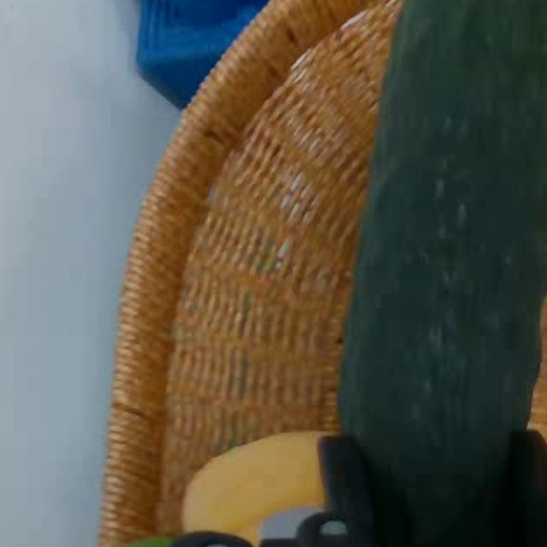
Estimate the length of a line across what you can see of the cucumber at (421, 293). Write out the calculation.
Real size ≈ 3.3 cm
Endpoints: (354, 285), (541, 308)
Size in the image = √((541 − 354)² + (308 − 285)²) = 188 px
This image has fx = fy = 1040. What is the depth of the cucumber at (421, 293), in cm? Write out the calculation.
Depth = focal length × real size / size in the image = 1040 × 3.3 / 188 = 18.3 cm
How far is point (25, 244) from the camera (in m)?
0.483
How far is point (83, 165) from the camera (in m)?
0.515
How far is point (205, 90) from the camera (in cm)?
32.7
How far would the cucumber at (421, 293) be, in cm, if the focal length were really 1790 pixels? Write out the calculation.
Depth = focal length × real size / size in the image = 1790 × 3.3 / 188 = 31.4 cm
